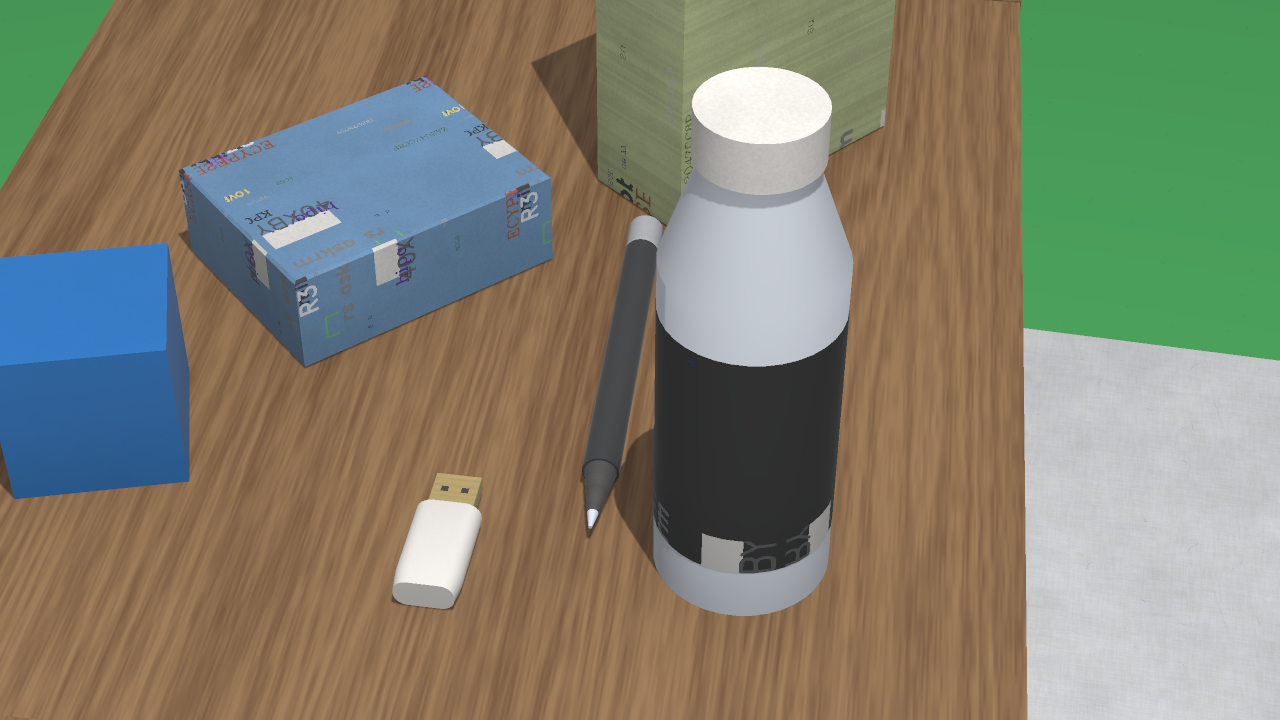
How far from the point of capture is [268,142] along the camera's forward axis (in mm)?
639

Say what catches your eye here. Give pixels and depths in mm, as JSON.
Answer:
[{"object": "bottle", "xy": [750, 349], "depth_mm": 482}, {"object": "pen", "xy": [620, 364], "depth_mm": 595}]

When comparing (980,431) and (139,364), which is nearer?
(139,364)

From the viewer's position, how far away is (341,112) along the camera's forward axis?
65.1 cm

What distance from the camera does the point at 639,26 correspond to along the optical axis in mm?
625

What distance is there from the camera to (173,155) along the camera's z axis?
2.254 ft

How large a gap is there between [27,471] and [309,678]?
101mm

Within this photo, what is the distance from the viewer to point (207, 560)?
55.0 centimetres

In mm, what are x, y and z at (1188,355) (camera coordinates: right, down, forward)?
(330, -3, 1310)

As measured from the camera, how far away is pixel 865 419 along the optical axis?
0.593 m

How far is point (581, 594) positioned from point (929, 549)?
90 millimetres

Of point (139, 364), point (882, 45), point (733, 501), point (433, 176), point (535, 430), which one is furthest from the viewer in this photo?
point (882, 45)

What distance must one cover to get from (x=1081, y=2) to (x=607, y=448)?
9.790 ft

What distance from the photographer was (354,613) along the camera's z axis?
1.761 ft

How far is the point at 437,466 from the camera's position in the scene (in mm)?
577

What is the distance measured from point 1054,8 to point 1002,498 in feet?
9.643

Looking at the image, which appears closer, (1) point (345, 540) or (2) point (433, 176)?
(1) point (345, 540)

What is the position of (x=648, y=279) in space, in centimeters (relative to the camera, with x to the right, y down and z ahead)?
(0.2, -2.3, 62.6)
